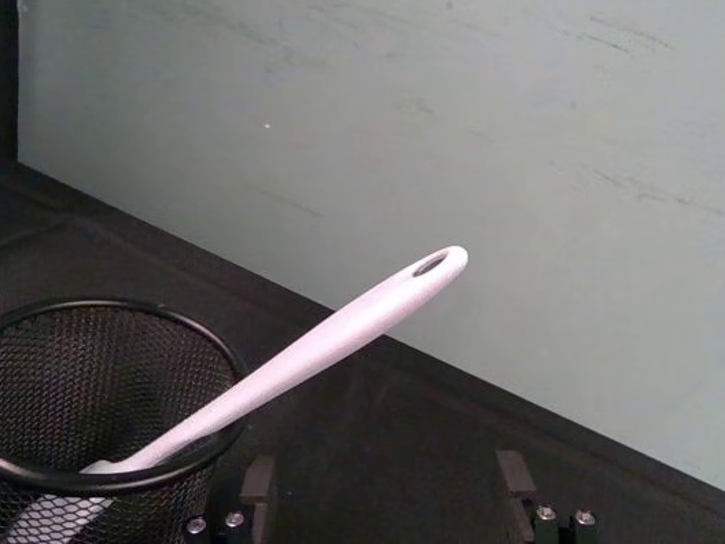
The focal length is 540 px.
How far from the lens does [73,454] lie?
0.729 feet

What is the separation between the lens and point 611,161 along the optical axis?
62.7 cm

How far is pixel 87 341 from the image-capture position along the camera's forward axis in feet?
0.668

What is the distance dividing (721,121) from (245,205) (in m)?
0.592

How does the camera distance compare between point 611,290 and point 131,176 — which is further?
point 131,176

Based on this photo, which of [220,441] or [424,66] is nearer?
[220,441]

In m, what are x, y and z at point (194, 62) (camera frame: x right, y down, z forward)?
(-0.228, -0.284, 0.724)

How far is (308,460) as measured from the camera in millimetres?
308

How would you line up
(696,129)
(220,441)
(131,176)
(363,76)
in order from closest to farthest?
(220,441), (696,129), (363,76), (131,176)

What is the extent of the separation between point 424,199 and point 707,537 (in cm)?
46.3

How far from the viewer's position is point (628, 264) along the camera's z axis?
66.4cm

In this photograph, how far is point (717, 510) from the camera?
37.3cm

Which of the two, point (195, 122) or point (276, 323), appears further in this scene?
point (195, 122)

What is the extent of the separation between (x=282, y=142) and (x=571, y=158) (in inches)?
14.50

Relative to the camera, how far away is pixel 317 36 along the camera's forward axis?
667mm

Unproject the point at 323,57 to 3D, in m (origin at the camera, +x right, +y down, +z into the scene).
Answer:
(-0.049, -0.269, 0.674)

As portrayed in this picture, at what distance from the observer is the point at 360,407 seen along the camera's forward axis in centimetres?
35.5

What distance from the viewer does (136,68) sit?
2.463ft

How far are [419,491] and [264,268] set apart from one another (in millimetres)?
546

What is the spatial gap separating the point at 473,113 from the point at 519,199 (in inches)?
4.73

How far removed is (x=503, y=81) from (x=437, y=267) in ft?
1.789

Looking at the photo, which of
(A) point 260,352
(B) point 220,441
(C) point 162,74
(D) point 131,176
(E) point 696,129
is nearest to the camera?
(B) point 220,441

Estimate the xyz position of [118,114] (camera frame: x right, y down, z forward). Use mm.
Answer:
(-360, -233, 785)
